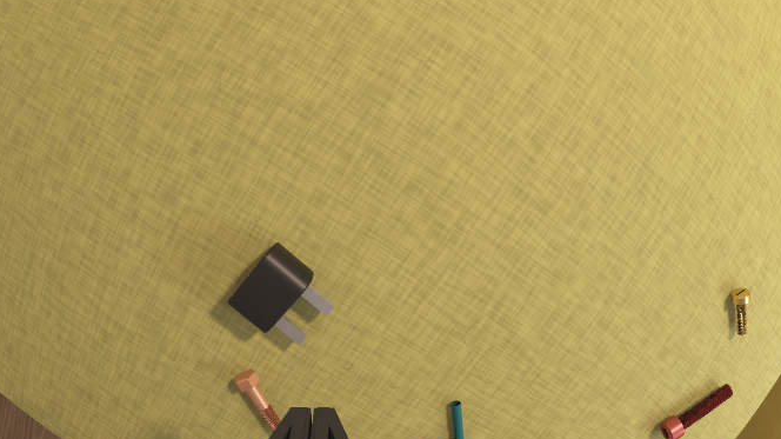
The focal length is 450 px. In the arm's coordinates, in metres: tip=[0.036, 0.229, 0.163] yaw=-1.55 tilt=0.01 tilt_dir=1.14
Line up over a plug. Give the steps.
Plug: pixel (278, 293)
Spot straight below the gripper: (330, 305)
Error right in the image ≈ -0.025 m
Error up in the image ≈ 0.011 m
Image right, in the arm's axes = (cos(yaw), sin(yaw)) = (cos(-1.55), sin(-1.55)) = (0.021, -1.000)
Image up, in the arm's axes = (-sin(yaw), cos(yaw)) = (1.000, 0.021)
Move = error right × image right + error up × image up = -0.025 × (0.021, -1.000) + 0.011 × (1.000, 0.021) = (0.010, 0.025) m
Target = tip + move = (0.036, 0.229) + (0.010, 0.025) = (0.046, 0.254) m
Length of the move = √(0.010² + 0.025²) = 0.027 m
Already lined up (within 0.02 m)? 0.027 ≥ 0.02, so no
